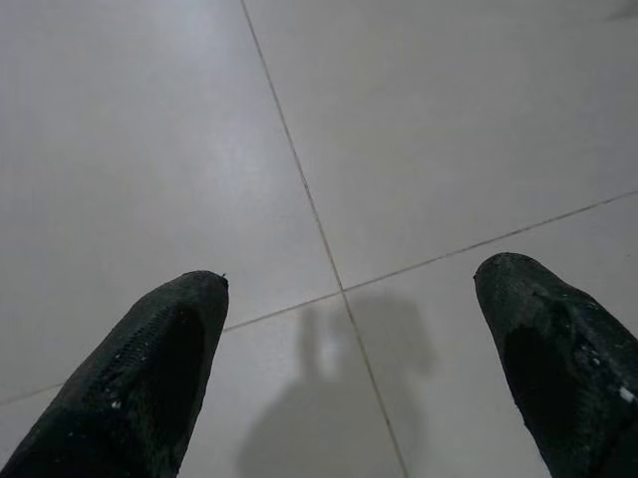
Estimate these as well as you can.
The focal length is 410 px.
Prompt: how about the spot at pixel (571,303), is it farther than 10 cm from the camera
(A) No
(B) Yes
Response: A

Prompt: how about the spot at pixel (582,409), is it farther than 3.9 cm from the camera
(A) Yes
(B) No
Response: A

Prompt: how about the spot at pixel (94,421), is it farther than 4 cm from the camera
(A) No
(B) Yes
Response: B

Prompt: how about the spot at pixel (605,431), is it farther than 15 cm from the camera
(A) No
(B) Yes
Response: A

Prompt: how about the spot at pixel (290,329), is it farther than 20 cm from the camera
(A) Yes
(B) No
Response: A

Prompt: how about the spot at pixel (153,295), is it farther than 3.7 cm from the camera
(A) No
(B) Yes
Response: B

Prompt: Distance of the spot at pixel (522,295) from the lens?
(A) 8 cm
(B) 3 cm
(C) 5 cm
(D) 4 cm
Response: A

